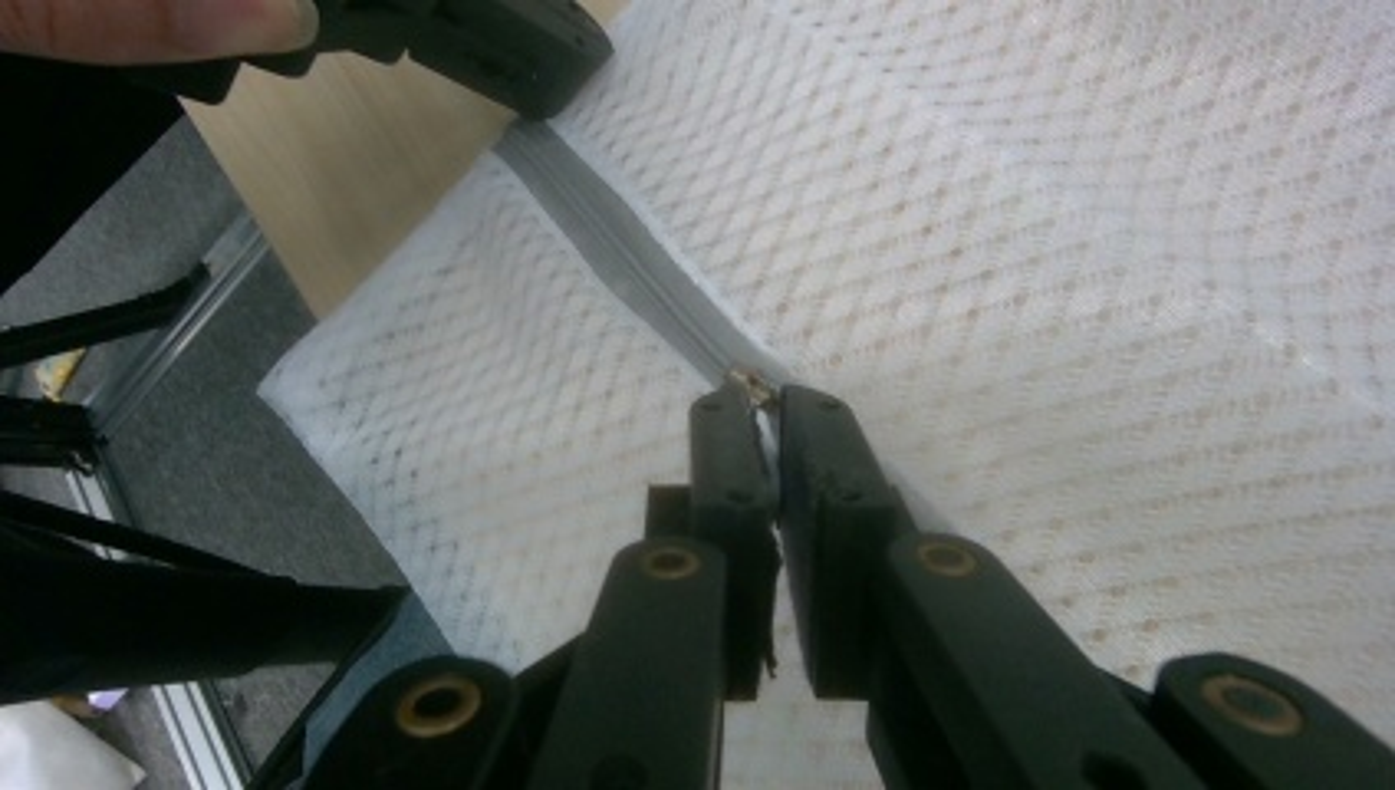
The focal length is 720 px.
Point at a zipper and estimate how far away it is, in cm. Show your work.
Location: (607, 232)
Endpoints: (610, 291), (661, 244)
Apparent size = sqrt((661 - 610)**2 + (291 - 244)**2) = 69 px
Physical size ~ 1.6 cm
Depth = focal length * physical size / apparent size = 720 * 1.6 / 69 = 16.7 cm
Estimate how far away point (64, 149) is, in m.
0.90
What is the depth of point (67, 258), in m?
1.20
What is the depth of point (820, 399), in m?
0.10
